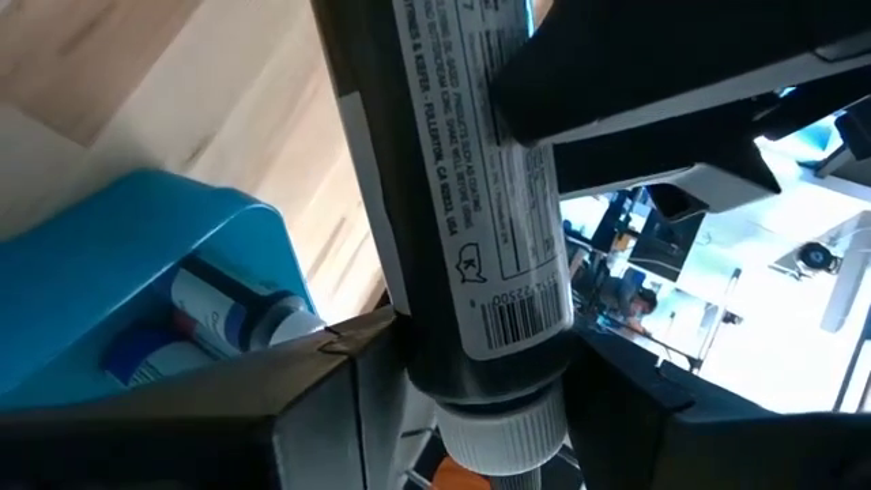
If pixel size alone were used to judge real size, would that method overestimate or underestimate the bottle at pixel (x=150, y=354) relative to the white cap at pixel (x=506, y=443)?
Underestimate
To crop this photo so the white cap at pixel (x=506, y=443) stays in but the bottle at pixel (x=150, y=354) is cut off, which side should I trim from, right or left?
Left
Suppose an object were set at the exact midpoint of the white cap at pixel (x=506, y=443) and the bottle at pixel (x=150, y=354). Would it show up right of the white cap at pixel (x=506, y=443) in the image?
No
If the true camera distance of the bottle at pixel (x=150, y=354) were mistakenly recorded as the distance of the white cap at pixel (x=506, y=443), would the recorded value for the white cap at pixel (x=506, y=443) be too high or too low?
Too high
